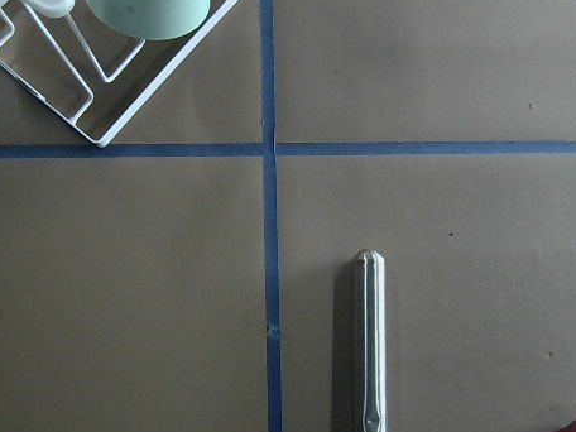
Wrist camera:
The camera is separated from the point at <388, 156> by 0.444 m.
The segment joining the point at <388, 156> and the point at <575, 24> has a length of 0.189 m.
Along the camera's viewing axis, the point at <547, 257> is 0.442 m out.
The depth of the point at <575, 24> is 0.467 m.
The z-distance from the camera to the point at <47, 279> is 0.418 m.
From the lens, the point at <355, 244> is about 0.435 m away.
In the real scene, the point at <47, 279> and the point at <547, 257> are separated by 0.368 m, point to point.
